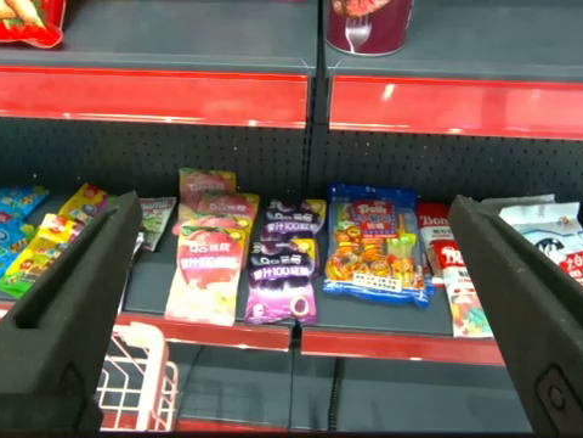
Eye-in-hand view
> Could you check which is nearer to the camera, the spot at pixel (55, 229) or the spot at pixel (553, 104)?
spot at pixel (553, 104)
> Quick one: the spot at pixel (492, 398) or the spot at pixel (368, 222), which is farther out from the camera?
spot at pixel (492, 398)
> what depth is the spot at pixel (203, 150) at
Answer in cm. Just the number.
75.5
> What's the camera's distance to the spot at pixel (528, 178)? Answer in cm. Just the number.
77.4
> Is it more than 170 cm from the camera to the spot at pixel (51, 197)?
no
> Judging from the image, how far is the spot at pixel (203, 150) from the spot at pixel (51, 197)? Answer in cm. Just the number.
35.1
